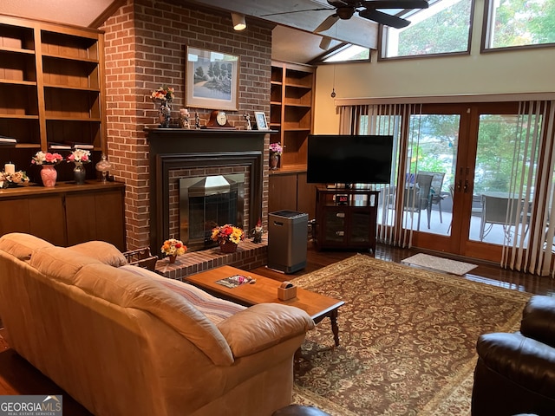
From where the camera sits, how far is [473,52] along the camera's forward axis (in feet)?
17.7

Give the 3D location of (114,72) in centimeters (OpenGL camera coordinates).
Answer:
(-156, 130, -434)

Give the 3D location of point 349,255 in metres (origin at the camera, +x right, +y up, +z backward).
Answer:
(0.91, -0.59, -5.71)

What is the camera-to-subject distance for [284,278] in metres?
4.75

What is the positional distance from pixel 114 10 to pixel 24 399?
3335 mm

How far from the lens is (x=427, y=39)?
5.79 m

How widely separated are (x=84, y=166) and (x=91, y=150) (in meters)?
0.19

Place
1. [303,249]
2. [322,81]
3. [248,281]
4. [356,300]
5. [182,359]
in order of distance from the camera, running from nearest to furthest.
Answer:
[182,359]
[248,281]
[356,300]
[303,249]
[322,81]

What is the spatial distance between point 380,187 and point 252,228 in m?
1.99

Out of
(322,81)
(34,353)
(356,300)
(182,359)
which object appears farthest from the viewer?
(322,81)

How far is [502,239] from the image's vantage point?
542cm

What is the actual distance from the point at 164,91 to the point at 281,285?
2.25 meters

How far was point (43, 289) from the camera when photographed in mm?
2344

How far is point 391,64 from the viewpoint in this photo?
239 inches

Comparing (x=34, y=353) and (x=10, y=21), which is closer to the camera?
(x=34, y=353)

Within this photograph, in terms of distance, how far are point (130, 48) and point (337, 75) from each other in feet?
11.1

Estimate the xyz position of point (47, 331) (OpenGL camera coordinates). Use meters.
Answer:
(-1.26, -0.68, -2.48)

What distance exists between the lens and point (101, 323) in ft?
6.49

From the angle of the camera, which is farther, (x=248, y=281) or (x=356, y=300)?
(x=356, y=300)

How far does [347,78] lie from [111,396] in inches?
216

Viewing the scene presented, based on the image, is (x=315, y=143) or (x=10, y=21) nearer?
(x=10, y=21)

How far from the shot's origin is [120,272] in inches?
77.5

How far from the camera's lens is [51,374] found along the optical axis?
2.64m
